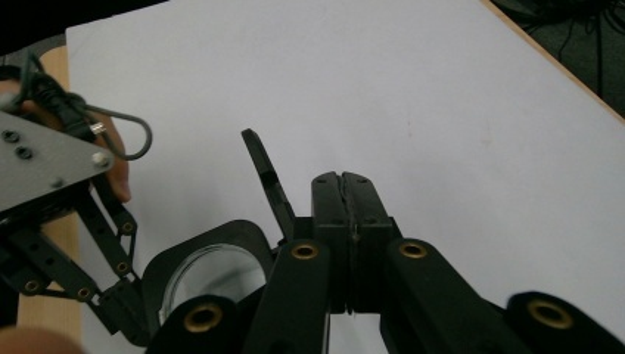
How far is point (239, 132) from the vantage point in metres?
0.326

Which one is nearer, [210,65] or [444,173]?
[444,173]

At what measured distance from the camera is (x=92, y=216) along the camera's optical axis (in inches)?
7.02

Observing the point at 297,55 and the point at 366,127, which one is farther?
the point at 297,55

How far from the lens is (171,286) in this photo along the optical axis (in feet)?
0.578

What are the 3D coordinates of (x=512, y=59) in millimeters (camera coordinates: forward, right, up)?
(351, 221, 129)

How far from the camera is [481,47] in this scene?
1.185 ft

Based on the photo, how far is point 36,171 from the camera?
0.123 meters

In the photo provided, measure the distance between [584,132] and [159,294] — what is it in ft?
1.247

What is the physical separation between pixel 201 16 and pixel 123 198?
0.322 metres

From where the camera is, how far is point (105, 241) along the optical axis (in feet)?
0.586

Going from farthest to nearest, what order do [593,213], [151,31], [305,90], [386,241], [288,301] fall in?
[151,31], [305,90], [593,213], [386,241], [288,301]

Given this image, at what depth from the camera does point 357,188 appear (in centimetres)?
9.8

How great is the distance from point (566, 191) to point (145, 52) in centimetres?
46.9

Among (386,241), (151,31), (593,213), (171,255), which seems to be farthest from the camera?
(151,31)

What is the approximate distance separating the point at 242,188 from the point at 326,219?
0.224m

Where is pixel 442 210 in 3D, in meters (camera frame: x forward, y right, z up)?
(0.273, 0.112, -0.029)

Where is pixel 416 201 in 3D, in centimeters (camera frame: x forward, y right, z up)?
(27.8, 9.1, -2.1)

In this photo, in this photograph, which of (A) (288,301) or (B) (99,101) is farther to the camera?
(B) (99,101)

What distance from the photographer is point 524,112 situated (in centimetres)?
31.6

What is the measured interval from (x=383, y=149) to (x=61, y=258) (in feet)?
0.828

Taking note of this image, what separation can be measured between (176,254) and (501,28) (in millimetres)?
418

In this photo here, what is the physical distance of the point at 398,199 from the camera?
0.280m
